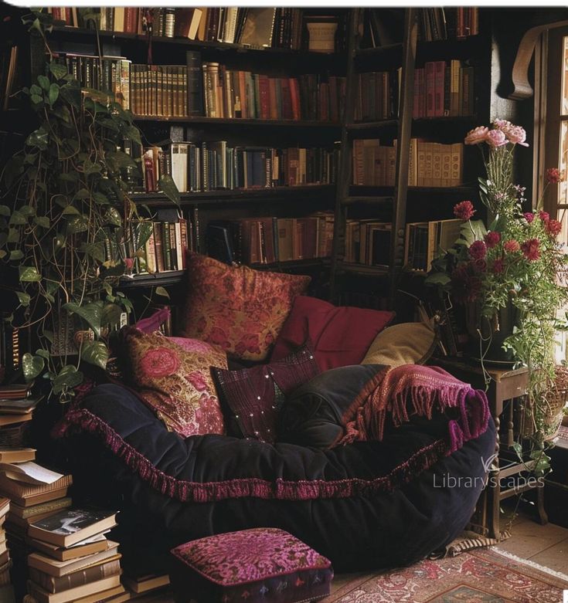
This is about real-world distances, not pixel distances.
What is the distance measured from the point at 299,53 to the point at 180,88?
764 millimetres

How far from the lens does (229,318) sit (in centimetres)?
345

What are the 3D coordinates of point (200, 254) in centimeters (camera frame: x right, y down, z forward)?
(-41, -23, 365)

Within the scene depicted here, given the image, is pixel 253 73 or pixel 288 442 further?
pixel 253 73

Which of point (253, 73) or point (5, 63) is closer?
point (5, 63)

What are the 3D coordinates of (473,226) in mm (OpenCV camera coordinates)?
(786, -311, 3105)

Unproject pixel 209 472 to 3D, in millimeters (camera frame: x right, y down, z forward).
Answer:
(-262, 607, 2645)

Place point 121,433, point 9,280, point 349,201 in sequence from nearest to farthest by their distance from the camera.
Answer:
point 121,433 → point 9,280 → point 349,201

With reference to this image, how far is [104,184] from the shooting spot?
305cm

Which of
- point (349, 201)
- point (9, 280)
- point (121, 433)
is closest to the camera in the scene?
point (121, 433)

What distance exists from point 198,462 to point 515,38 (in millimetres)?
2298

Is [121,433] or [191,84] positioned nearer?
[121,433]

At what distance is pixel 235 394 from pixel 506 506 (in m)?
1.37

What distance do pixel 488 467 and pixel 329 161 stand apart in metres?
1.96

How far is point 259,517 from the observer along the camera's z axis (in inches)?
102

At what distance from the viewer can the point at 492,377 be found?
9.91 ft

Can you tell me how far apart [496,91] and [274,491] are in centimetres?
204

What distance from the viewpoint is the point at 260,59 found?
4.02m

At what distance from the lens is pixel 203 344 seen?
3.26m

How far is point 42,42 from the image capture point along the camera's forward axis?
303 centimetres

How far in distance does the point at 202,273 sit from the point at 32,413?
1.01 metres

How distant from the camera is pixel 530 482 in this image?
10.7ft

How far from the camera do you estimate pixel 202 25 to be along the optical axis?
3.55 metres
